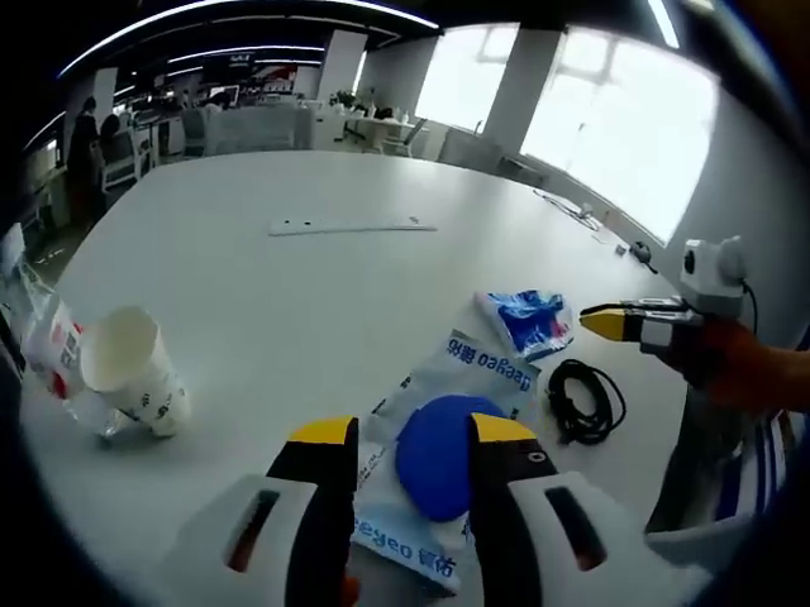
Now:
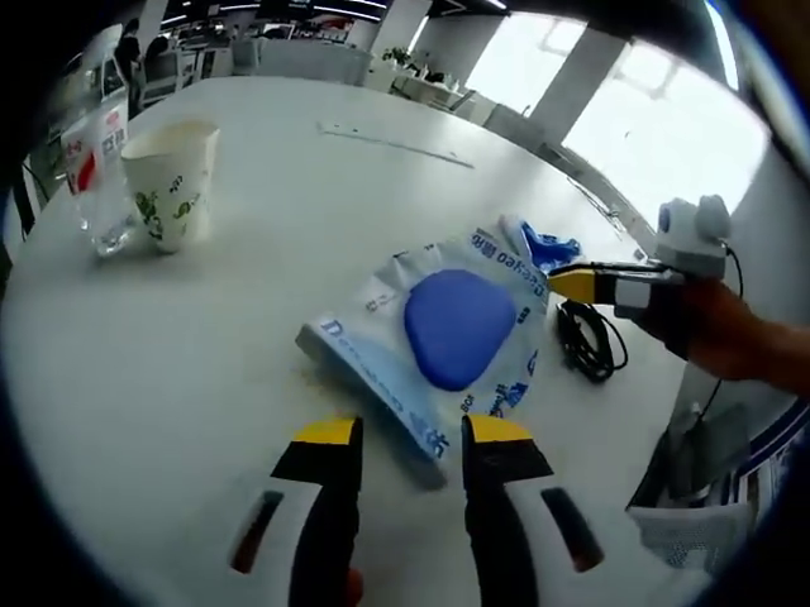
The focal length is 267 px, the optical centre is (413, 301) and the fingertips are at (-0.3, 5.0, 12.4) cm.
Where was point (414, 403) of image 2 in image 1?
[420, 541]
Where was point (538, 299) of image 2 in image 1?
[526, 394]
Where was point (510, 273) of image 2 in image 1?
[493, 377]
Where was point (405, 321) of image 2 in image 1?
[398, 472]
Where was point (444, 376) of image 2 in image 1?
[443, 511]
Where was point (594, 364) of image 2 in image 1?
[591, 431]
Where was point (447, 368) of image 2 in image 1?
[444, 502]
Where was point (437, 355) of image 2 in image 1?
[432, 494]
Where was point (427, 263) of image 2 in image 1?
[407, 403]
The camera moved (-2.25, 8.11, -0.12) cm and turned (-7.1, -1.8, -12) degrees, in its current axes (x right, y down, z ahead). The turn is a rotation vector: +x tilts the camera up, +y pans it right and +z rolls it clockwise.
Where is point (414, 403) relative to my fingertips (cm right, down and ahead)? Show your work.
Match in image 1: (420, 541)
Lens distortion: too large to triangulate
Depth ≈ 13.1 cm
Right of the camera ≈ 0.1 cm
Down from the camera ≈ 5.3 cm
From the fingertips = (right, down, depth) - fingertips = (0.1, 5.3, 13.1) - (-0.3, 5.0, 12.4) = (0.4, 0.3, 0.7) cm
Would the fingertips close on that exact spot? maybe
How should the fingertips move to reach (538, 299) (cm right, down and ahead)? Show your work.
Match in image 1: (526, 394)
Lens distortion: too large to triangulate
Depth ≈ 23.0 cm
Right of the camera ≈ 11.7 cm
Down from the camera ≈ -0.3 cm
From the fingertips = (right, down, depth) - fingertips = (11.7, -0.3, 23.0) - (-0.3, 5.0, 12.4) = (12.0, -5.3, 10.6) cm
Would the fingertips close on that exact spot? no
